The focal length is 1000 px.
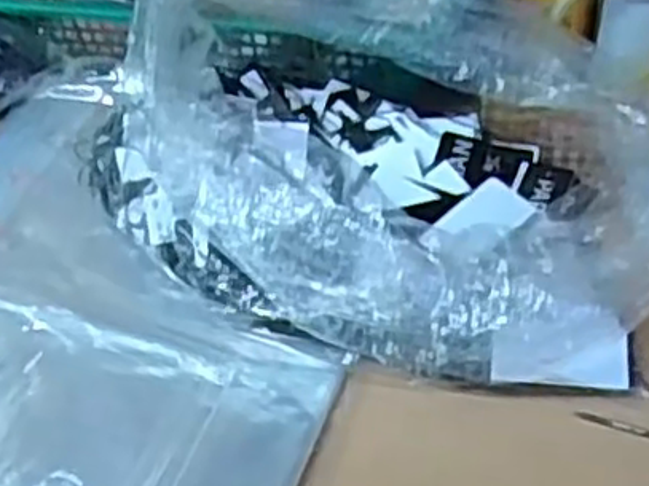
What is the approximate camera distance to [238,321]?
529 mm

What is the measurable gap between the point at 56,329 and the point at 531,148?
0.301 meters

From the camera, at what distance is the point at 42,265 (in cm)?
58.1

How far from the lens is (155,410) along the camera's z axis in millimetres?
497

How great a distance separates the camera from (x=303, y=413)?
1.628 feet

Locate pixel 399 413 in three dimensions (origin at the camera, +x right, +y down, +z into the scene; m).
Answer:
(0.037, 0.085, 0.498)

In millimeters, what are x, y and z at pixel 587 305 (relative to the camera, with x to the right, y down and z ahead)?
(128, 30, 495)

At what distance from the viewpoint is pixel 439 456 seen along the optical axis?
1.578ft

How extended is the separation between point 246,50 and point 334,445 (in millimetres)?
293

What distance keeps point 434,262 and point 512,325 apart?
0.049m

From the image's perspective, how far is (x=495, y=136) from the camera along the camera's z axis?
62.7cm

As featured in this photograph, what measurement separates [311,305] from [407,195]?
0.307ft

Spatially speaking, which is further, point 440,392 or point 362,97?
point 362,97

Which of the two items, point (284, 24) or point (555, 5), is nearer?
point (284, 24)

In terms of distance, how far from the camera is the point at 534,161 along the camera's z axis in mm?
615

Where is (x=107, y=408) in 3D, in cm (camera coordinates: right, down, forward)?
(-10.9, 8.4, 49.8)

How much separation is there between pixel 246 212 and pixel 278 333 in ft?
0.223

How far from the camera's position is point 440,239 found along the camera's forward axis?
1.583 ft

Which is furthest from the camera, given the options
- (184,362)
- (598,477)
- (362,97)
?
(362,97)

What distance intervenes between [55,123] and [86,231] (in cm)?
11.2

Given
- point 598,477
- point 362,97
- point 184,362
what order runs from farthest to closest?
point 362,97 → point 184,362 → point 598,477

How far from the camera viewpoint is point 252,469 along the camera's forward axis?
0.471m

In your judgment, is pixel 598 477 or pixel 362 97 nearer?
pixel 598 477
